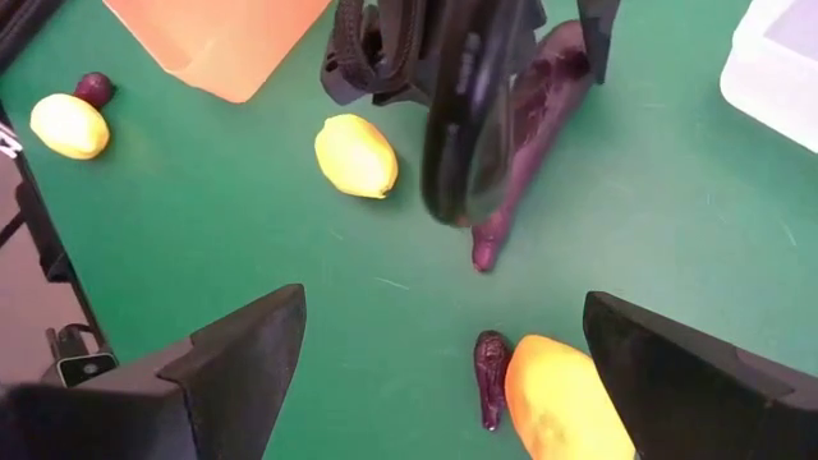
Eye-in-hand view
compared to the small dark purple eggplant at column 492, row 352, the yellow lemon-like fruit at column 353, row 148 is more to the left in this shot.
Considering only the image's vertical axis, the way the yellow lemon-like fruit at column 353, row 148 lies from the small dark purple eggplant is up.
